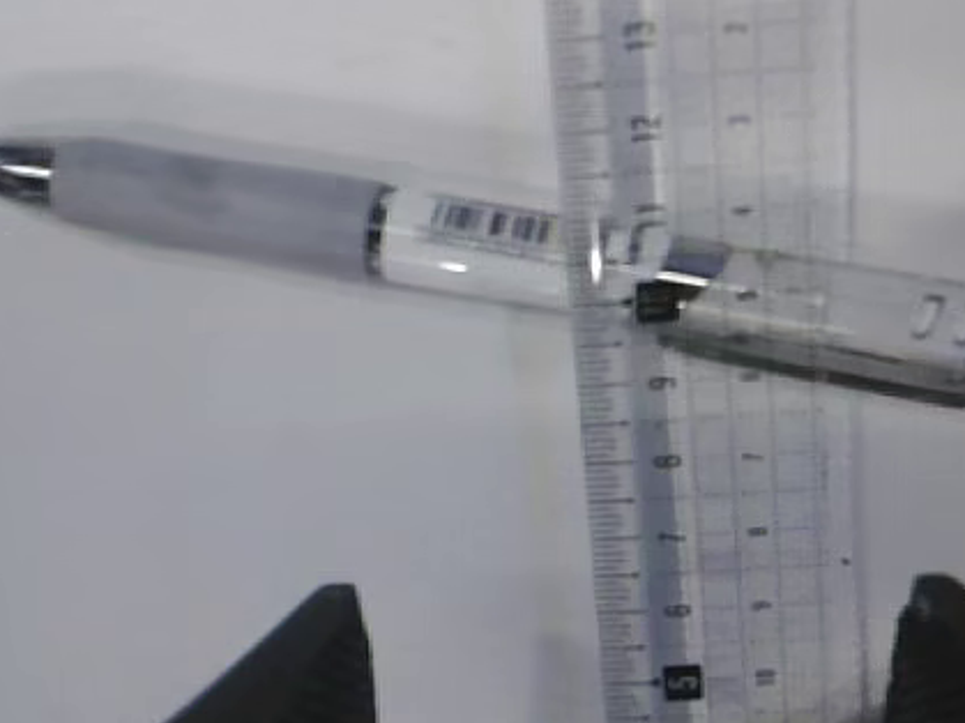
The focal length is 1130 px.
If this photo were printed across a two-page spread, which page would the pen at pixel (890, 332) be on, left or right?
right

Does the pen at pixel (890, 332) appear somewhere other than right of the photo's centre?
no

